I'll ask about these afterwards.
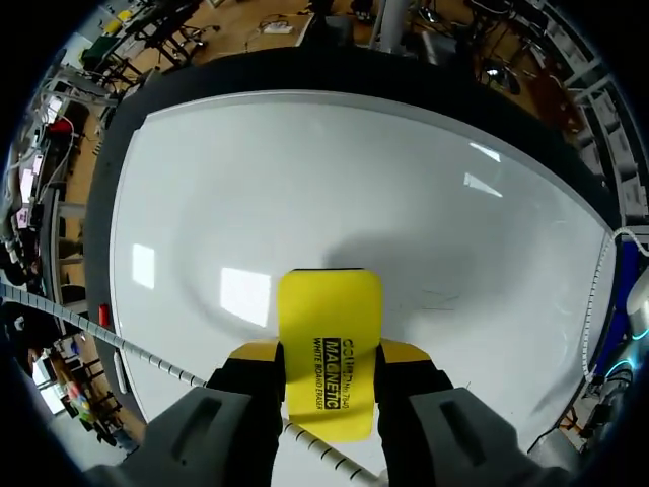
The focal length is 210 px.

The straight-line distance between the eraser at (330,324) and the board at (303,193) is 10 centimeters.
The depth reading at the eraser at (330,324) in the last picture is 9 centimeters.
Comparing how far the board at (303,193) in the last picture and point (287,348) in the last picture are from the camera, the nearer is point (287,348) in the last picture.
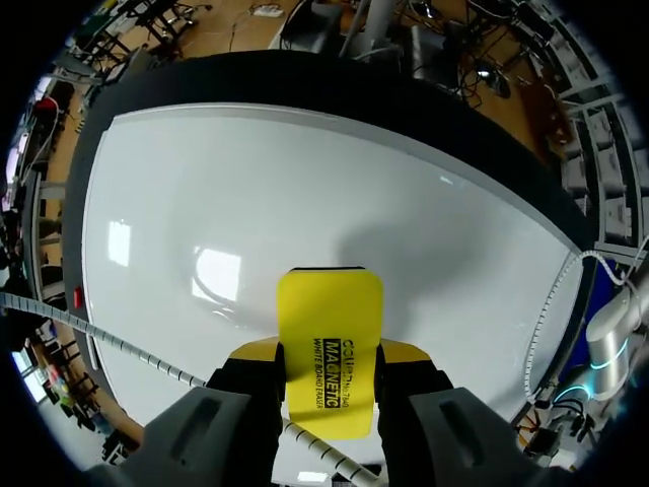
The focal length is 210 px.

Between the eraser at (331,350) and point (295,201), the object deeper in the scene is point (295,201).
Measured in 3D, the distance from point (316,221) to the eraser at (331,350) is 10 centimeters.
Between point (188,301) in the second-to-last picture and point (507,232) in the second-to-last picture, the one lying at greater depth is point (188,301) in the second-to-last picture.
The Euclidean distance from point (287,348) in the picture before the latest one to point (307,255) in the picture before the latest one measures 7 centimeters.
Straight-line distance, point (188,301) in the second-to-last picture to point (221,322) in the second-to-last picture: 4 centimeters.
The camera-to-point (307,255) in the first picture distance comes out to 15 centimeters.
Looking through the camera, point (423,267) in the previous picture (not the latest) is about 15 centimeters away.
